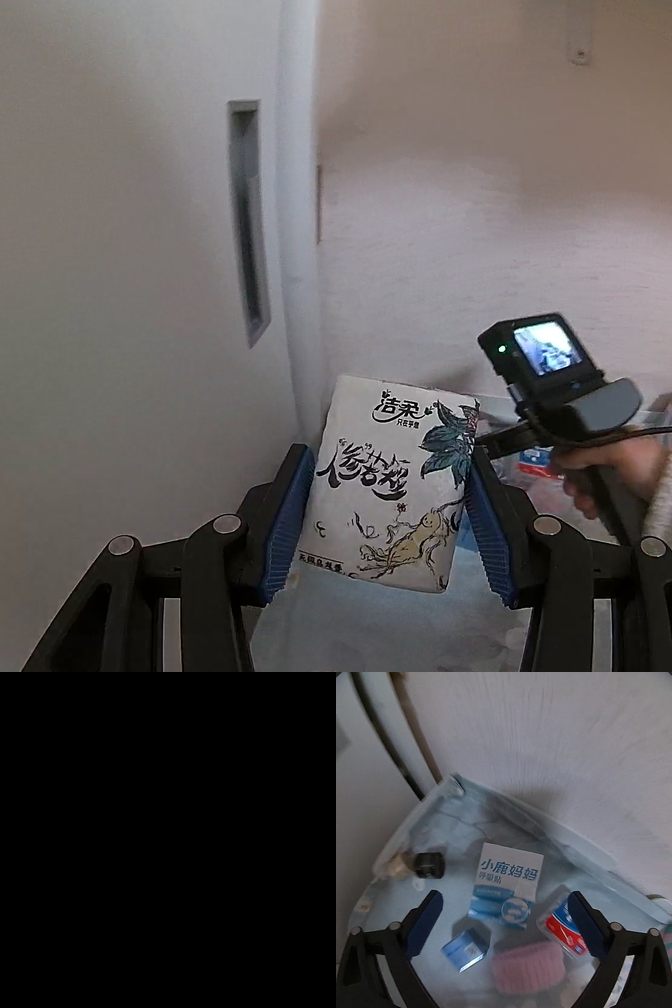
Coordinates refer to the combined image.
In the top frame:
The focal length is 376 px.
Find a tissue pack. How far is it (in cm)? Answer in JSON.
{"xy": [388, 487], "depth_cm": 10.1}
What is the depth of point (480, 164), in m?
0.298
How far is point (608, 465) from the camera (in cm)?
20.3
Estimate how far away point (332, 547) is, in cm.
9.7
